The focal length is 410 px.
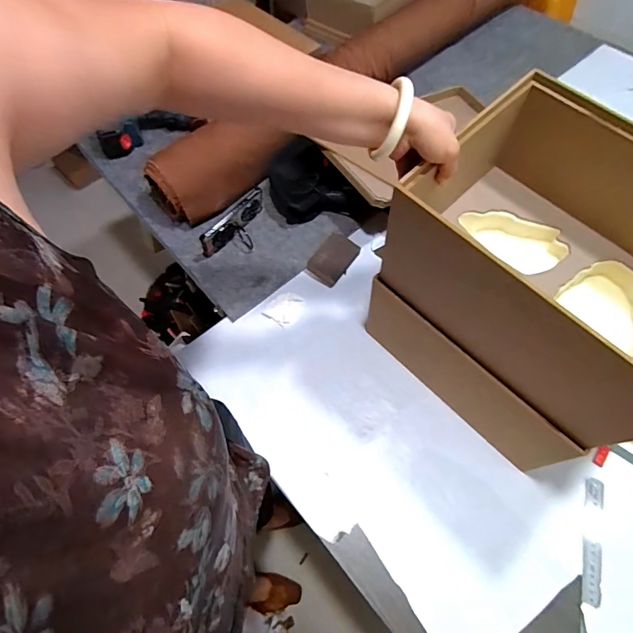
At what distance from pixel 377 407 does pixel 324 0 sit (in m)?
1.017

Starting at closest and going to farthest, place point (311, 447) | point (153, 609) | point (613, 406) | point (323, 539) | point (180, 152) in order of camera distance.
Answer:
point (153, 609)
point (613, 406)
point (323, 539)
point (311, 447)
point (180, 152)

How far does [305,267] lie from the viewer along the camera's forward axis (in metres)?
0.808

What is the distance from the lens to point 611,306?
0.537 m

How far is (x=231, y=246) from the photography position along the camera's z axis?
0.820 metres

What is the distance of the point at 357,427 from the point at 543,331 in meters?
0.333

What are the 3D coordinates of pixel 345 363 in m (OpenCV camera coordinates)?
(0.054, 0.085, 0.726)

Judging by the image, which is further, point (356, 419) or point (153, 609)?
point (356, 419)

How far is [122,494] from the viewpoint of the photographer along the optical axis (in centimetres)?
18.0

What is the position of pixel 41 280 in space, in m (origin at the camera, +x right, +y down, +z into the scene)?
(-0.110, -0.014, 0.166)

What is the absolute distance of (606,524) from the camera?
0.584 metres

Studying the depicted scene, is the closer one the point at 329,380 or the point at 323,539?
the point at 323,539

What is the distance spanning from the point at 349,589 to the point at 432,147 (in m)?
1.174

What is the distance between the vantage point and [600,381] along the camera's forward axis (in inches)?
16.84

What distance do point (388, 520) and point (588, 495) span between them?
1.003 feet

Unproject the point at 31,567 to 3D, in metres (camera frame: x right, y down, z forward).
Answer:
(-0.102, 0.091, 0.150)

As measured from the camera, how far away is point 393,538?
607 millimetres

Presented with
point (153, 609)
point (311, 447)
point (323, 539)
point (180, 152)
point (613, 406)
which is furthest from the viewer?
point (180, 152)

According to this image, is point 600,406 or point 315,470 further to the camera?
point 315,470

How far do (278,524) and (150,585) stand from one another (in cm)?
105.4

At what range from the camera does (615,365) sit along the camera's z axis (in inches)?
16.32

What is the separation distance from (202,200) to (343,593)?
3.552 ft

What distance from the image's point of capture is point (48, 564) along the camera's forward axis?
6.11 inches
